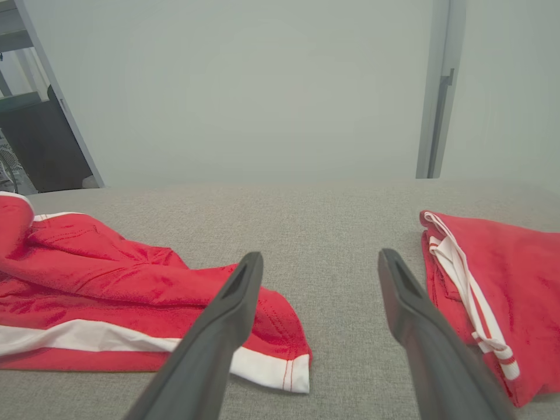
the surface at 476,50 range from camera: 59.6cm
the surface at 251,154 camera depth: 81.5cm
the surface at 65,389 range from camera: 21.3cm
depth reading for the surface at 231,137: 80.3cm
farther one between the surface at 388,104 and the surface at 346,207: the surface at 388,104
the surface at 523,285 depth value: 19.2cm
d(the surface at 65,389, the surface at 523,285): 35.1cm
